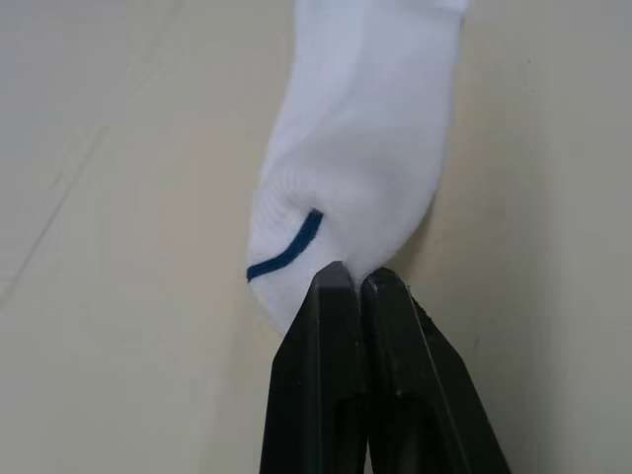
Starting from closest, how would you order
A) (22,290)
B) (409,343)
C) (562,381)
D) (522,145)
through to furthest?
1. (409,343)
2. (562,381)
3. (522,145)
4. (22,290)

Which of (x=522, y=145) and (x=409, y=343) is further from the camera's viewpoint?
(x=522, y=145)

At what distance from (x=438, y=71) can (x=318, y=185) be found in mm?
76

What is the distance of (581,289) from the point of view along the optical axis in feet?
0.343

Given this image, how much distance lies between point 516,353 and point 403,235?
0.143 ft

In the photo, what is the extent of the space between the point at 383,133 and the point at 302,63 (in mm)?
74

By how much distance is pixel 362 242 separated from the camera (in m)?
0.102

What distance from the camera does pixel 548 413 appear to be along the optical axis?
0.312 ft

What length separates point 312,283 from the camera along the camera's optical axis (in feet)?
0.266

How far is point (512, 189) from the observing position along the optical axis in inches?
4.82

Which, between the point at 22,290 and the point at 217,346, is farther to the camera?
the point at 22,290

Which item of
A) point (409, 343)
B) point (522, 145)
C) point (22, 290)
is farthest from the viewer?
point (22, 290)

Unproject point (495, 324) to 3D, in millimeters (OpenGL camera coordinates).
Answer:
(50, -25, -108)

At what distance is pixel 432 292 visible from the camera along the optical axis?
11.4cm

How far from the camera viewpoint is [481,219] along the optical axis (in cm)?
12.0

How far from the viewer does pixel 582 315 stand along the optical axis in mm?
102

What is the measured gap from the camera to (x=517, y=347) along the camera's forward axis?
10.4cm

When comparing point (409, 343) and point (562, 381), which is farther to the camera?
point (562, 381)

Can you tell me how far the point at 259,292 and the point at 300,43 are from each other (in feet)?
0.422

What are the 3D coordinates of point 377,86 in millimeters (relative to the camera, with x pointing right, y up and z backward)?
(23, 57, -148)

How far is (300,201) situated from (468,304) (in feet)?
0.186

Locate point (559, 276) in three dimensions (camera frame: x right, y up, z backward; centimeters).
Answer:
(6.8, -1.2, -10.8)

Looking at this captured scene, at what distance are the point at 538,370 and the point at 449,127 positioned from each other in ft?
0.269
